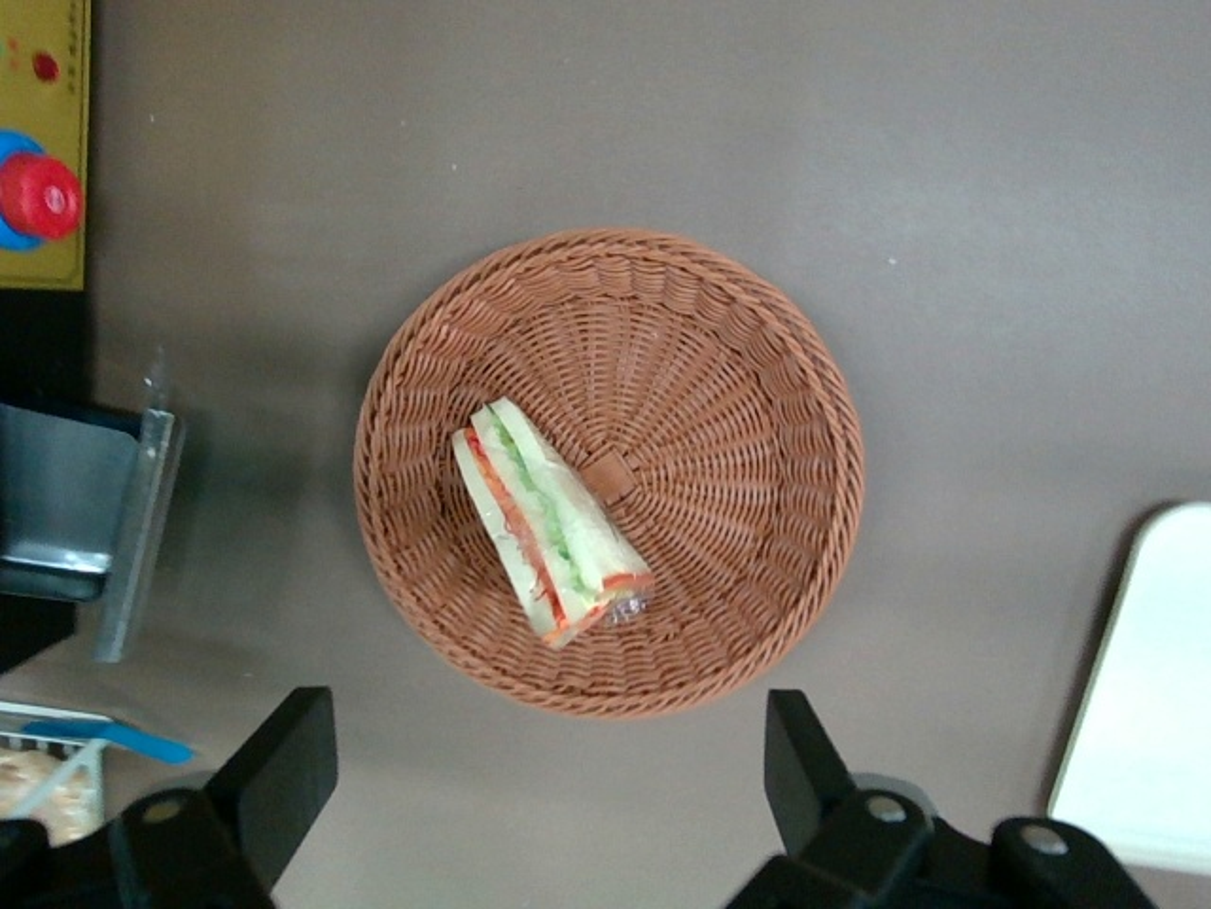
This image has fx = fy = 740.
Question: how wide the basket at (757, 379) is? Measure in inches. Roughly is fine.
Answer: 11 inches

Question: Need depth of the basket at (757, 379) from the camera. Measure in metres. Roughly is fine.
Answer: 0.45 metres

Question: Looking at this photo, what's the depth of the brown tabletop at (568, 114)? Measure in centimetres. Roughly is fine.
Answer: 42 centimetres

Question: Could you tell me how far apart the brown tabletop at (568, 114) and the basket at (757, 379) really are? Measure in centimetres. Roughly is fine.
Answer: 19 centimetres

